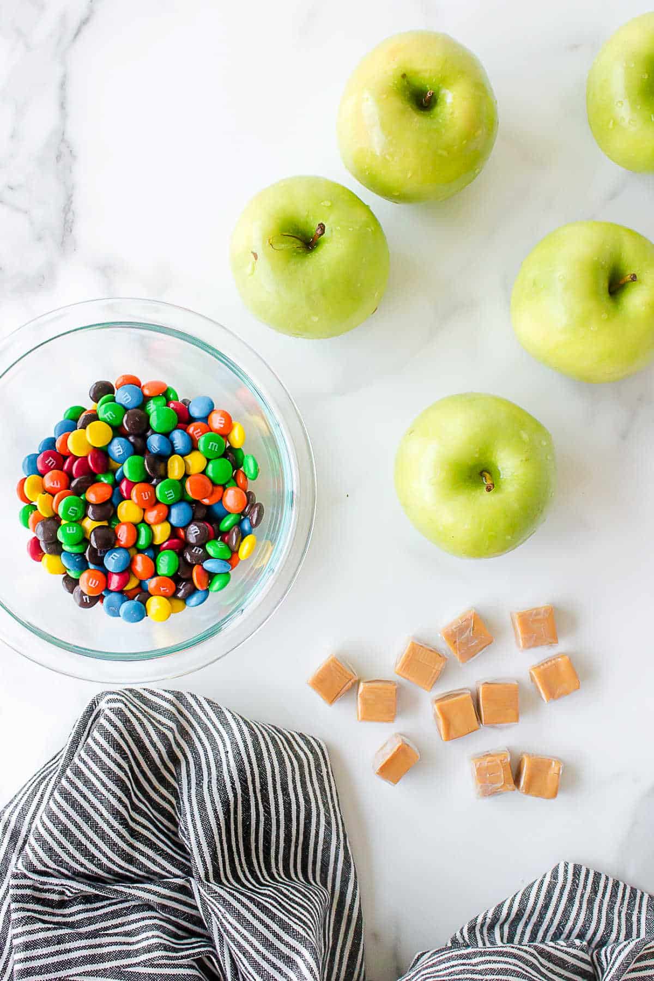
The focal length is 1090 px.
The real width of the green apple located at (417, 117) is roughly 8.2 cm.
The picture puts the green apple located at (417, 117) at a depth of 51.8 cm.
